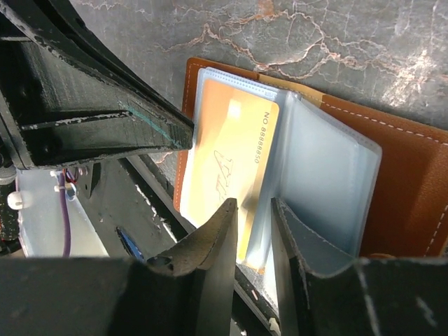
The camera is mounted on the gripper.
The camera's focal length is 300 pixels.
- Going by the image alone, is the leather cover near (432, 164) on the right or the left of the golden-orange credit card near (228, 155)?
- right
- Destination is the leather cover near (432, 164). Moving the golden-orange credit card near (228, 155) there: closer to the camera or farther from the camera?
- closer
